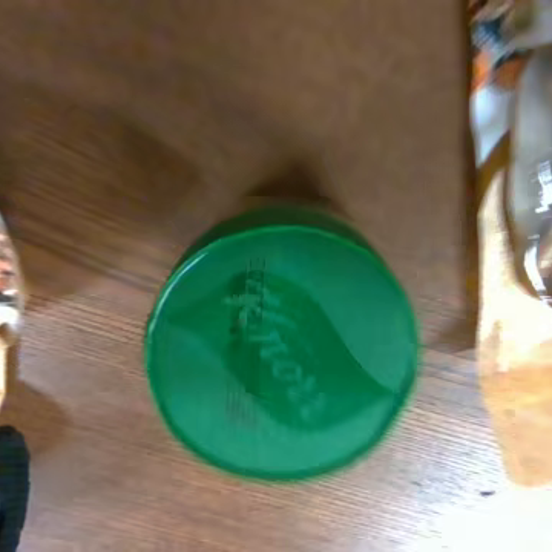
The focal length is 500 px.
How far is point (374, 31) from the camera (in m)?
0.179
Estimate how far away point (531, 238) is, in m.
0.187
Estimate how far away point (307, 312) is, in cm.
11.4
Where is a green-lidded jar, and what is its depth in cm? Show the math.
Pixel: (282, 336)
Opposite edges: (207, 459), (357, 235)
Size in pixels = sqrt((357 - 207)**2 + (459 - 235)**2) = 270 px
Actual size ~ 6.7 cm
Distance from the camera = focal length * actual size / size in pixels = 500 * 6.7 / 270 = 12.4 cm
